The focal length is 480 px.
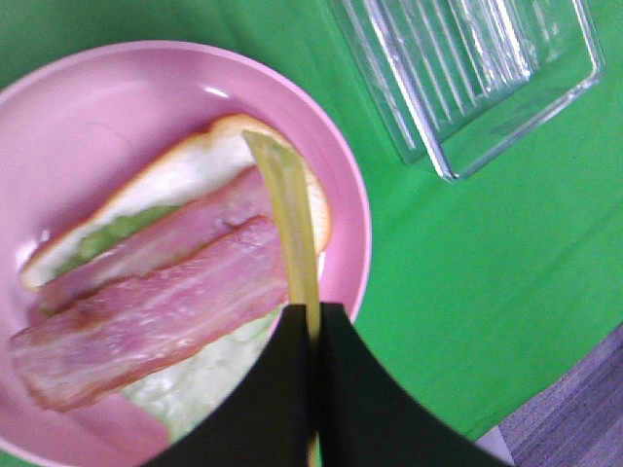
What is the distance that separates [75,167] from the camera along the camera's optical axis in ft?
0.751

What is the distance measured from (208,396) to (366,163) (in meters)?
0.159

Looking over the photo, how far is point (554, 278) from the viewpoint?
1.231 ft

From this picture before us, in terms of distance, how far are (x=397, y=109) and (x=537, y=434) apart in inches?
55.54

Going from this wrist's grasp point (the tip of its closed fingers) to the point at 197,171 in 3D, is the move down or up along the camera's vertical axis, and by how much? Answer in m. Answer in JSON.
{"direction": "up", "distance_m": 0.051}

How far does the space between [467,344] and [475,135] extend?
0.496ft

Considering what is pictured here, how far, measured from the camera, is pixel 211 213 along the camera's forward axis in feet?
0.750

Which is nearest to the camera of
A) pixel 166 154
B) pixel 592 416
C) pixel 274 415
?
pixel 274 415

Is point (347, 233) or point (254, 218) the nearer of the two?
point (254, 218)

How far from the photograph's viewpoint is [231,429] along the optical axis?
0.068m

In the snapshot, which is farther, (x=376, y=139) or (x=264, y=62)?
(x=376, y=139)

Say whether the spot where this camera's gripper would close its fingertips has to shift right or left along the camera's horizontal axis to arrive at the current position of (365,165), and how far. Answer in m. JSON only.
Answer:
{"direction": "right", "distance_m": 0.035}

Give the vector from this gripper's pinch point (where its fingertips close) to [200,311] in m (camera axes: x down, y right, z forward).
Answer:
(0.014, -0.050, 0.101)

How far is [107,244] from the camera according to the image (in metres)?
0.214

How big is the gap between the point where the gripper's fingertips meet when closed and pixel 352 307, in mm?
153

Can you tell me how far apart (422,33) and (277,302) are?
0.188m

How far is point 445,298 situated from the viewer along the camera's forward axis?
33.5cm

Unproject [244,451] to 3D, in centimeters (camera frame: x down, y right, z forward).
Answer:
(3.1, -0.8, 6.2)

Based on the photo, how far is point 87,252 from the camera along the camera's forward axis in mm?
211

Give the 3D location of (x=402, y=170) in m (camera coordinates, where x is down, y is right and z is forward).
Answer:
(-0.027, 0.060, 0.309)

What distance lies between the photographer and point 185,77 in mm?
234

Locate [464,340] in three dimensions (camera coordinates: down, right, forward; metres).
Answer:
(0.092, 0.111, 0.347)

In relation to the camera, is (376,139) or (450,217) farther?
(450,217)

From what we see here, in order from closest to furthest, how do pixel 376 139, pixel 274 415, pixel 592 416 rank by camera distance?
pixel 274 415
pixel 376 139
pixel 592 416

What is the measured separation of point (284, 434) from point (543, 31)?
13.81 inches

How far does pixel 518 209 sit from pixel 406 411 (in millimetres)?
312

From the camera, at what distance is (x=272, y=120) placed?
0.252 metres
